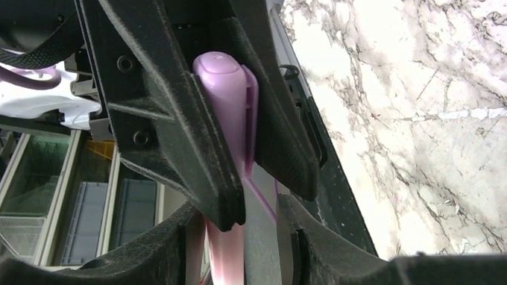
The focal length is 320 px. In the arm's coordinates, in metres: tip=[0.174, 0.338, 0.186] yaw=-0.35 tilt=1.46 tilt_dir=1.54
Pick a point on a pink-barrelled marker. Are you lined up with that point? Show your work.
Pink-barrelled marker: at (230, 82)
Spot straight below the gripper: (502, 217)
Offset right in the picture ~ 0.060 m, after correcting for the viewing angle (in raw pixels, the point is left of the landing spot)
Offset up in the picture ~ 0.019 m
Picture right, in the arm's axes = (cos(yaw), sin(yaw)) = (cos(-0.35), sin(-0.35)) = (0.939, -0.343)
Picture up, in the arm's axes = (-sin(yaw), cos(yaw)) = (0.343, 0.939)
Move = offset right * picture right + offset up * picture up = 0.060 * (0.939, -0.343) + 0.019 * (0.343, 0.939) = (0.063, -0.003) m
Goal = tip + move = (0.174, 0.338) + (0.063, -0.003) = (0.237, 0.335) m
Length of the move = sqrt(0.063**2 + (-0.003)**2) = 0.063 m
Lined up (within 0.02 m)? 0.063 >= 0.02, so no
